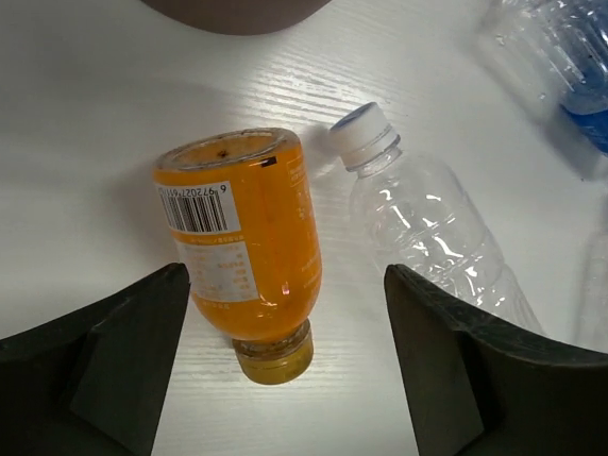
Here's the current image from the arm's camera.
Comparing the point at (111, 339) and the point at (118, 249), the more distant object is the point at (118, 249).
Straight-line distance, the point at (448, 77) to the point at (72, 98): 8.8 in.
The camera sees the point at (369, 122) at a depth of 8.0 in.
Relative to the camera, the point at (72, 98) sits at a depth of 7.5 in.
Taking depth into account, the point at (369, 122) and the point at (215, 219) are 3.7 in apart.
